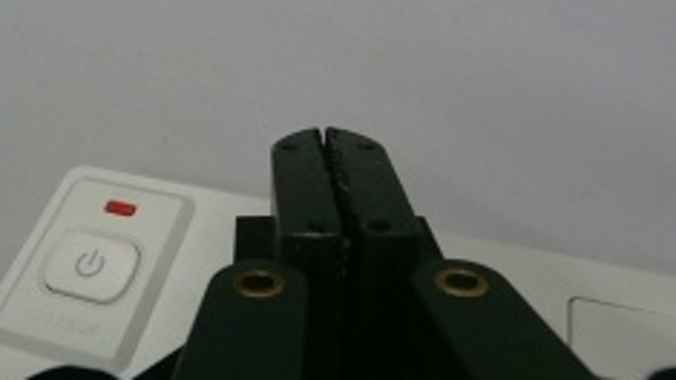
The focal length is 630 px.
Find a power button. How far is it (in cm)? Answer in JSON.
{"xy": [90, 260], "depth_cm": 12.2}
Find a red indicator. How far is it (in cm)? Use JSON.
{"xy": [125, 208], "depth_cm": 12.8}
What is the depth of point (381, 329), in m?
0.08
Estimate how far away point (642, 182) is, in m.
0.15
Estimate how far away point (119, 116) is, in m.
0.18
